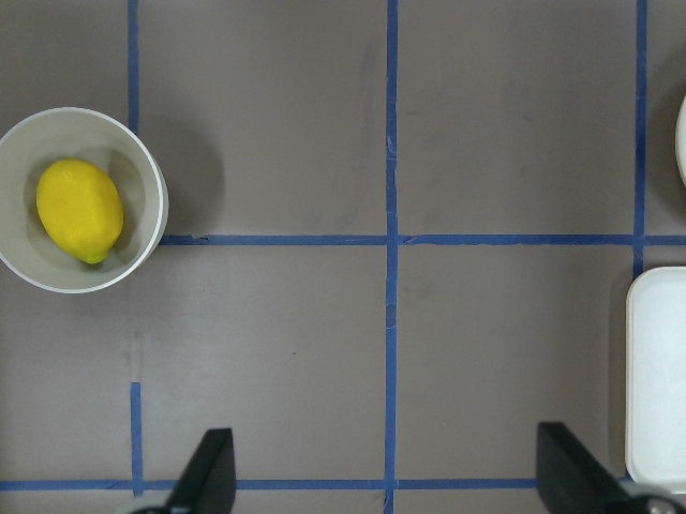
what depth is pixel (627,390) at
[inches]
18.8
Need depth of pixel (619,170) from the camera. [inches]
18.6
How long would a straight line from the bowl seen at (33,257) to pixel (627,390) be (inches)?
22.0
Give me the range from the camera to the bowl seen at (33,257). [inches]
16.9
